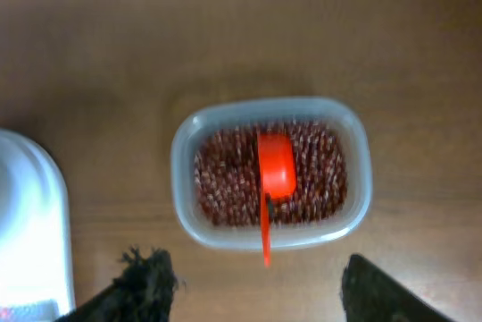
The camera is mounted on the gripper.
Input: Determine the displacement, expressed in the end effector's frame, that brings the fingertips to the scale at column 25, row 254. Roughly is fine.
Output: left by 24 centimetres; down by 13 centimetres; forward by 15 centimetres
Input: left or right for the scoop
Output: right
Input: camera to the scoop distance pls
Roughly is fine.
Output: 25 centimetres
